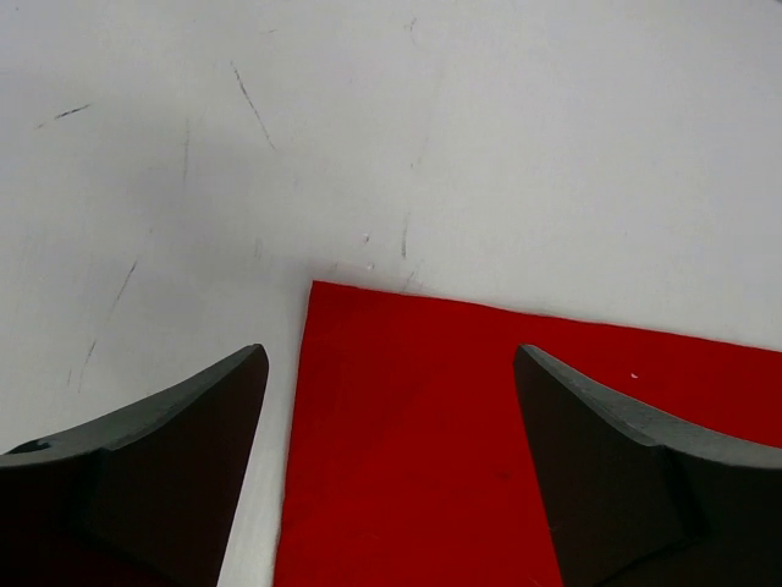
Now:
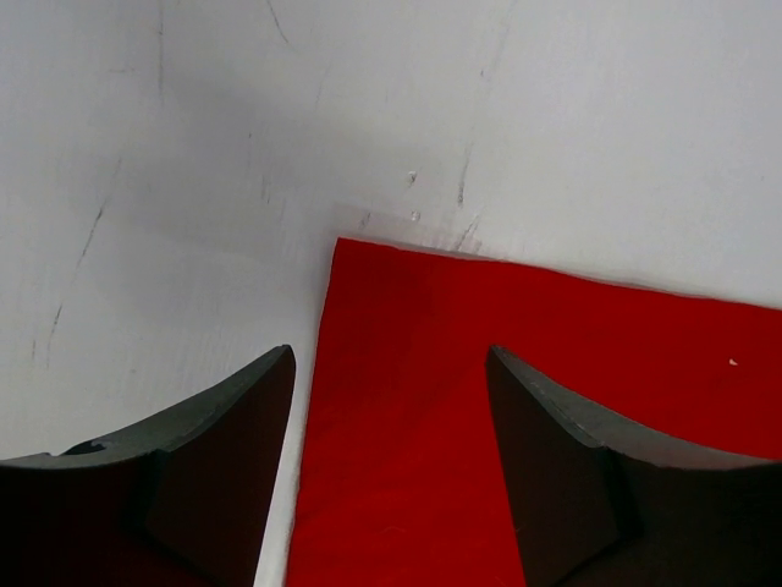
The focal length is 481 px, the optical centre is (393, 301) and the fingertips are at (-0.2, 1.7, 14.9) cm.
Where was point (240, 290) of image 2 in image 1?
[237, 325]
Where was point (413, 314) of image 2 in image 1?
[374, 341]
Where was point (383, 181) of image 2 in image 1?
[344, 241]
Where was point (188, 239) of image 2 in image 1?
[199, 287]
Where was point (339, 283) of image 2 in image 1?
[314, 315]
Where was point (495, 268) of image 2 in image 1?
[436, 303]
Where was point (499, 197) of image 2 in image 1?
[432, 251]
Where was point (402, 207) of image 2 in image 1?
[360, 259]
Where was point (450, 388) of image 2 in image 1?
[409, 403]
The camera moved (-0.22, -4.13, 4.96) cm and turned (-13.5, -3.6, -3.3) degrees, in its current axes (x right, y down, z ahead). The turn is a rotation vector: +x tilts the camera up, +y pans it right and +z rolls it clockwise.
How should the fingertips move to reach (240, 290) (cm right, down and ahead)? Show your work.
Same point in image 1: (237, 325)
Lens distortion: small
Without the rotation = (237, 325) rotated by (13.5, 3.6, 3.3) degrees = (270, 203)
Parallax in y = 203 − 290 = -87 px
Pixels from centre = 203 − 301 = -98 px
Depth = (focal length × move down − pixels from centre × move ahead) / parallax = (481 × (-4.13) − (-98) × 4.96) / (-87) = (-1986.53 − (-486.08)) / (-87) = -1500.45 / (-87) = 17.2 cm
Right of the camera = (x − centre x) × depth / focal length = (240 − 393) × 17.2 / 481 = -5.5 cm
Down from the camera = (y − centre y) × depth / focal length = (290 − 301) × 17.2 / 481 = -0.4 cm
Offset = (right, down, depth) − fingertips = (-5.5, -0.4, 17.2) − (-0.2, 1.7, 14.9) = (-5.3, -2.1, 2.3) cm
Is that point where the fingertips would close? no
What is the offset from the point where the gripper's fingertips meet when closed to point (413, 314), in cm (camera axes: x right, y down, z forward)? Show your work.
Same point in image 1: (374, 341)
Lens distortion: small
Without the rotation = (374, 341) rotated by (13.5, 3.6, 3.3) degrees = (405, 227)
Parallax in y = 227 − 314 = -87 px
Pixels from centre = 227 − 301 = -74 px
Depth = (focal length × move down − pixels from centre × move ahead) / parallax = (481 × (-4.13) − (-74) × 4.96) / (-87) = (-1986.53 − (-367.04)) / (-87) = -1619.49 / (-87) = 18.6 cm
Right of the camera = (x − centre x) × depth / focal length = (413 − 393) × 18.6 / 481 = 0.8 cm
Down from the camera = (y − centre y) × depth / focal length = (314 − 301) × 18.6 / 481 = 0.5 cm
Offset = (right, down, depth) − fingertips = (0.8, 0.5, 18.6) − (-0.2, 1.7, 14.9) = (1.0, -1.2, 3.7) cm
Is that point where the fingertips would close? no
